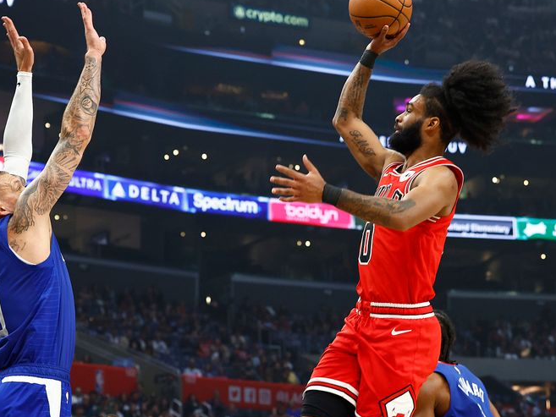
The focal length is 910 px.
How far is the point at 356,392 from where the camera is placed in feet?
15.1

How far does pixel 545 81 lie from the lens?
3962 centimetres

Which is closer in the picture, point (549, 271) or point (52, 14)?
point (52, 14)

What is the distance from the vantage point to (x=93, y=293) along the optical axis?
2949 centimetres

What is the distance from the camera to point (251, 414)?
24483 millimetres

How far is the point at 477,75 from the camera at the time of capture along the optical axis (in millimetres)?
4922

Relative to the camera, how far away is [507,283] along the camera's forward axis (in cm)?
4020

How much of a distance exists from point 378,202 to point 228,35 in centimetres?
3366

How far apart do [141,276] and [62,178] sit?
31.6m

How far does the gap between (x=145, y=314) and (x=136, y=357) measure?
12.5 ft

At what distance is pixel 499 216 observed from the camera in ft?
125

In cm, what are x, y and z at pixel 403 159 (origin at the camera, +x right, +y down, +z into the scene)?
(71, -28, 520)

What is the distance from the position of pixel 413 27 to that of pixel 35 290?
39891mm

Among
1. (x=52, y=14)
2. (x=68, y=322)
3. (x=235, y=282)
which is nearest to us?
(x=68, y=322)

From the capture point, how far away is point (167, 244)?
38233 mm

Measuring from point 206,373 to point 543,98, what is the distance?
864 inches

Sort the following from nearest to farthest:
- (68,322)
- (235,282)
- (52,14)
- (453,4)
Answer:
(68,322) < (52,14) < (235,282) < (453,4)

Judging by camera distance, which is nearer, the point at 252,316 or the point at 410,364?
the point at 410,364

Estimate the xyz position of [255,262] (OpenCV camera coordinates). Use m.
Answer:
(-1.01, 2.38, 40.20)

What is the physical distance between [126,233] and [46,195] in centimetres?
3346

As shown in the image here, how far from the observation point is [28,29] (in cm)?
3154

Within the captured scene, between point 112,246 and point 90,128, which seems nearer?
point 90,128

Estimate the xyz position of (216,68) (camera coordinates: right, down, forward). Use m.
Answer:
(-2.51, -5.72, 37.15)
